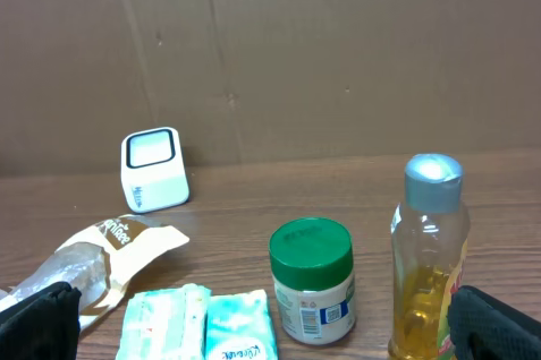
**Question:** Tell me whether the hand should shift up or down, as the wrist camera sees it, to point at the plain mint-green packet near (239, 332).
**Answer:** down

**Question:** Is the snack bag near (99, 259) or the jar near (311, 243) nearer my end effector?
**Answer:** the jar

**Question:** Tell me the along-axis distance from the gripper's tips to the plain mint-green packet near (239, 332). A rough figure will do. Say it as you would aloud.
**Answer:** thirteen centimetres

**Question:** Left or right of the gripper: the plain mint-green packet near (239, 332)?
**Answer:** left

